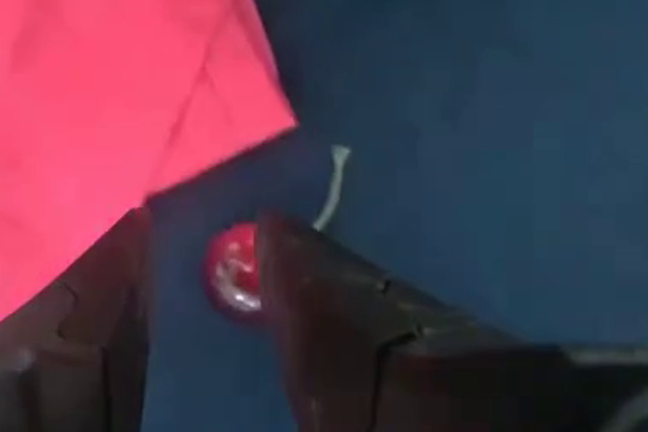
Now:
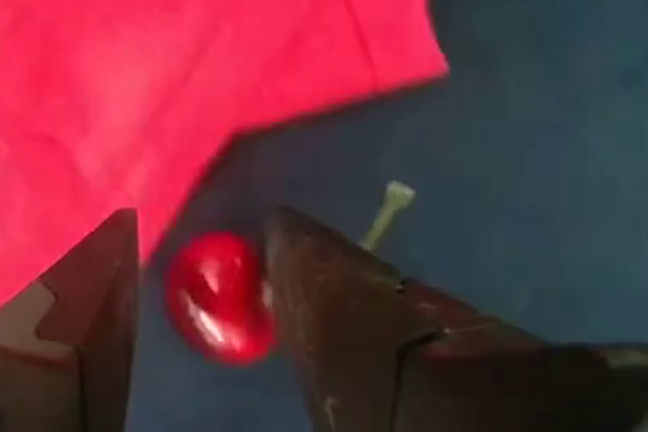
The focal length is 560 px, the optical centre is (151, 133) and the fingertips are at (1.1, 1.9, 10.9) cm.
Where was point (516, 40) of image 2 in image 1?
[344, 98]
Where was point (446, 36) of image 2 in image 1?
[291, 102]
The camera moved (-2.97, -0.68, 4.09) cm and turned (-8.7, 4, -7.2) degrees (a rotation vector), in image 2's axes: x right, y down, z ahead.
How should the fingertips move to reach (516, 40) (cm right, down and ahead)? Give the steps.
In image 1: (344, 98)
Lens distortion: small
With the camera's turn undone = (344, 98) rotated by (8.7, -4, 7.2) degrees = (312, 35)
Disparity in x = 312 - 516 = -204 px
Pixels from centre = 312 - 151 = 161 px
Depth = (focal length × move right - pixels from centre × move ahead) / disparity = (560 × (-2.97) - 161 × 4.09) / (-204) = (-1663.2 - 658.49) / (-204) = -2321.69 / (-204) = 11.4 cm
Right of the camera = (x - centre x) × depth / focal length = (516 - 151) × 11.4 / 560 = 7.4 cm
Down from the camera = (y - centre y) × depth / focal length = (40 - 133) × 11.4 / 560 = -1.9 cm
From the fingertips = (right, down, depth) - fingertips = (7.4, -1.9, 11.4) - (1.1, 1.9, 10.9) = (6.3, -3.8, 0.5) cm
Would closing now pinch that exact spot? no
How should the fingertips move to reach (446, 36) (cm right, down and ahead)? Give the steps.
In image 1: (291, 102)
Lens distortion: small
With the camera's turn undone = (291, 102) rotated by (8.7, -4, 7.2) degrees = (260, 32)
Disparity in x = 260 - 446 = -186 px
Pixels from centre = 260 - 151 = 109 px
Depth = (focal length × move right - pixels from centre × move ahead) / disparity = (560 × (-2.97) - 109 × 4.09) / (-186) = (-1663.2 - 445.81) / (-186) = -2109.01 / (-186) = 11.3 cm
Right of the camera = (x - centre x) × depth / focal length = (446 - 151) × 11.3 / 560 = 6.0 cm
Down from the camera = (y - centre y) × depth / focal length = (36 - 133) × 11.3 / 560 = -2.0 cm
From the fingertips = (right, down, depth) - fingertips = (6.0, -2.0, 11.3) - (1.1, 1.9, 10.9) = (4.9, -3.9, 0.4) cm
Would closing now pinch that exact spot? no
